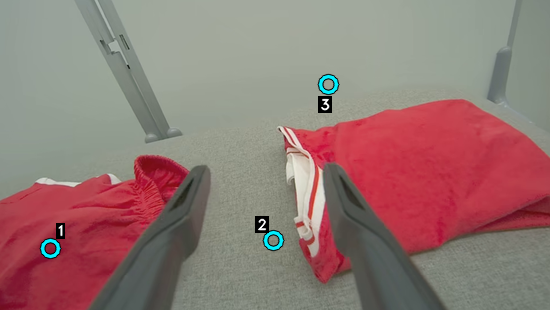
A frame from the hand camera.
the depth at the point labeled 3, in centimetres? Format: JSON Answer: {"value_cm": 77.4}
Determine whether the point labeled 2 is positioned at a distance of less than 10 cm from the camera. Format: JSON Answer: {"value": false}
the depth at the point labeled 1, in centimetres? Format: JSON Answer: {"value_cm": 20.0}
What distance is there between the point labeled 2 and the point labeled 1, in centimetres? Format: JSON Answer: {"value_cm": 17.3}
